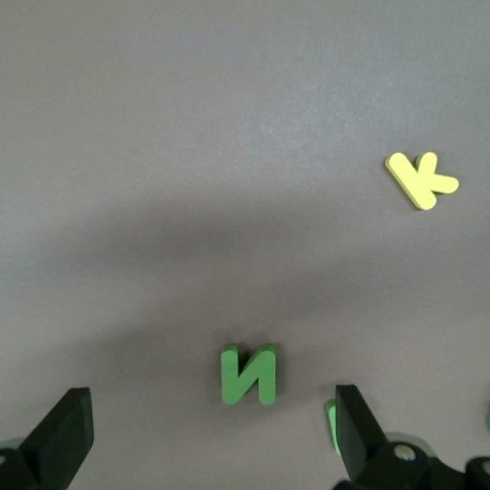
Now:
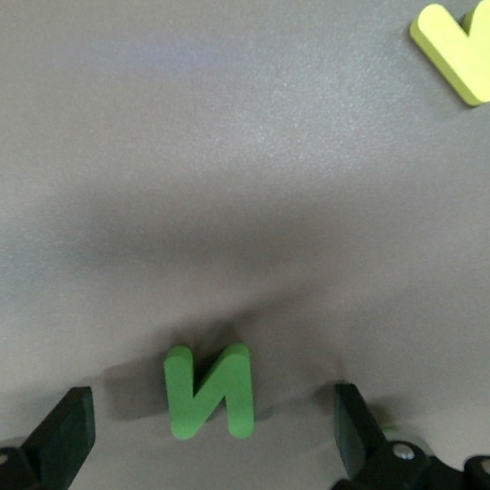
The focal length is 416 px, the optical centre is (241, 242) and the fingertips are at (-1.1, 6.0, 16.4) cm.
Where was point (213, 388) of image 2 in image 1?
[250, 372]
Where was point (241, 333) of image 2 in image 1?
[270, 338]
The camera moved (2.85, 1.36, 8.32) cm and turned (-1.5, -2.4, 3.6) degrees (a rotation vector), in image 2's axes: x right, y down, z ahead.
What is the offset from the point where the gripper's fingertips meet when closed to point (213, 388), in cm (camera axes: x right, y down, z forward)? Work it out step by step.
In image 1: (250, 372)
Lens distortion: small
Corrected for the turn = (250, 372) rotated by (1.5, 2.4, -3.6) degrees = (275, 359)
Shift in x = 275 - 213 = 62 px
Pixels from centre = 275 - 241 = 34 px
Depth = (focal length × move right - pixels from centre × move ahead) / shift = (416 × 2.85 - 34 × 8.32) / 62 = (1185.6 - 282.88) / 62 = 902.72 / 62 = 14.6 cm
Right of the camera = (x - centre x) × depth / focal length = (213 - 241) × 14.6 / 416 = -1.0 cm
Down from the camera = (y - centre y) × depth / focal length = (388 - 242) × 14.6 / 416 = 5.1 cm
From the fingertips = (right, down, depth) - fingertips = (-1.0, 5.1, 14.6) - (-1.1, 6.0, 16.4) = (0.1, -0.9, -1.8) cm
Between the fingers? maybe
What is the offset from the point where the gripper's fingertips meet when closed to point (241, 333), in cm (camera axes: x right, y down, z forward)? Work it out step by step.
In image 1: (270, 338)
Lens distortion: small
Corrected for the turn = (270, 338) rotated by (1.5, 2.4, -3.6) degrees = (293, 324)
Shift in x = 293 - 241 = 52 px
Pixels from centre = 293 - 241 = 52 px
Depth = (focal length × move right - pixels from centre × move ahead) / shift = (416 × 2.85 - 52 × 8.32) / 52 = (1185.6 - 432.64) / 52 = 752.96 / 52 = 14.5 cm
Right of the camera = (x - centre x) × depth / focal length = (241 - 241) × 14.5 / 416 = 0.0 cm
Down from the camera = (y - centre y) × depth / focal length = (333 - 242) × 14.5 / 416 = 3.2 cm
From the fingertips = (right, down, depth) - fingertips = (0.0, 3.2, 14.5) - (-1.1, 6.0, 16.4) = (1.1, -2.8, -1.9) cm
Between the fingers? no
